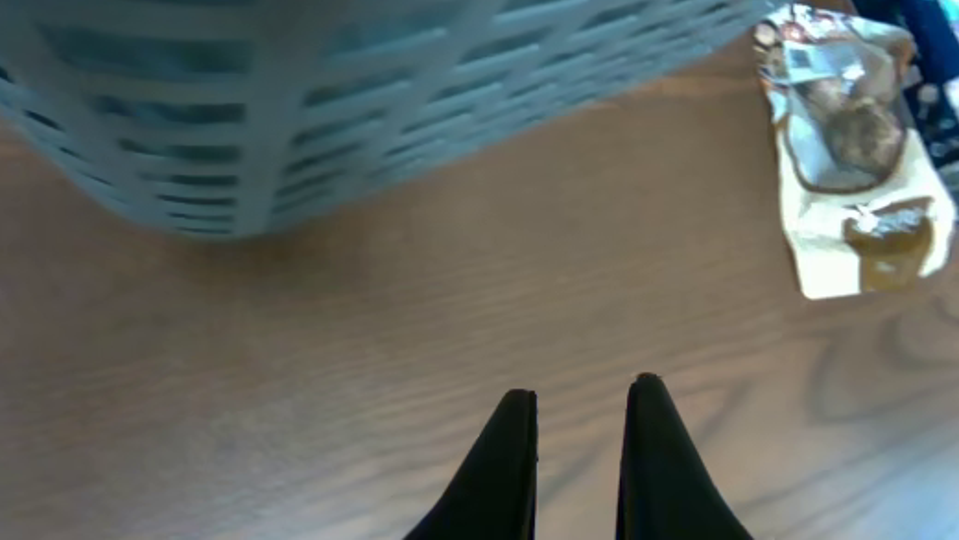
length (the cream packet at x=867, y=209): 21.2 centimetres.
